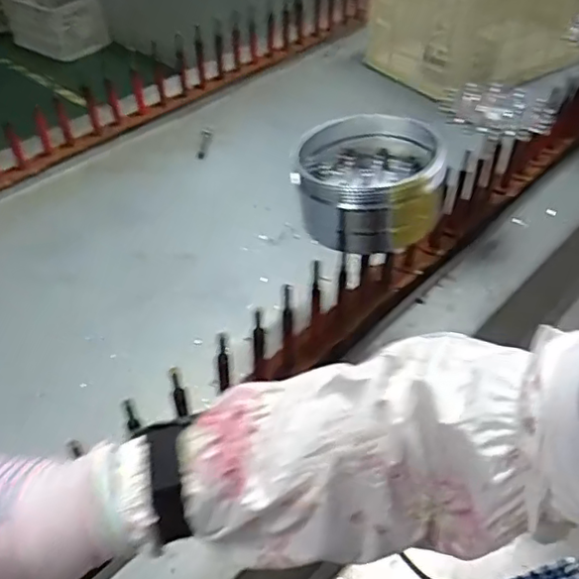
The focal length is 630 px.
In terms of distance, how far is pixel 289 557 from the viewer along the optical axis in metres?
0.377

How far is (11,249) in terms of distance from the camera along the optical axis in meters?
0.907

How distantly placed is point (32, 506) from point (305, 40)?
3.982 ft

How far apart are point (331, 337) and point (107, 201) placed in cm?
47.1

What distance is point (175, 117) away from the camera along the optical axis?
3.968 feet

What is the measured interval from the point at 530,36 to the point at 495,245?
19.31 inches

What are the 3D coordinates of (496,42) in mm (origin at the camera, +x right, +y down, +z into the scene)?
(370, -443, 1147)

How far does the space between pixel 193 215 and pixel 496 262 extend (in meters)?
0.463

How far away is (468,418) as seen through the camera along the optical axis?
1.085ft

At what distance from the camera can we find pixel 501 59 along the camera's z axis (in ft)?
3.906

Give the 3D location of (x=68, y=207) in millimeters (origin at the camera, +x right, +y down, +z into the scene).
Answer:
(-352, -130, 993)

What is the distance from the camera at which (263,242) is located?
3.115 ft

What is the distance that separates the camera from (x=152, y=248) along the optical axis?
0.948m

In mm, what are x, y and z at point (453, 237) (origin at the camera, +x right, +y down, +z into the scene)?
(235, -74, 908)

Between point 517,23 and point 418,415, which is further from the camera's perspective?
point 517,23

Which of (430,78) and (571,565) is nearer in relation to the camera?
(571,565)

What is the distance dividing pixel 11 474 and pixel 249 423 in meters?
0.152

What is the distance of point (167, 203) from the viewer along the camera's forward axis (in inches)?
40.29

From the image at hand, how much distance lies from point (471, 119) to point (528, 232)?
22.9 centimetres

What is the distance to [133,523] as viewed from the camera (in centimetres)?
35.3

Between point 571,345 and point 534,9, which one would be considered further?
point 534,9

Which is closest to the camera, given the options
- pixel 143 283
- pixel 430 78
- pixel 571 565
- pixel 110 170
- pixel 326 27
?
pixel 571 565

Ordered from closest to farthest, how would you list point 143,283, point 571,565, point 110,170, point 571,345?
point 571,565 → point 571,345 → point 143,283 → point 110,170
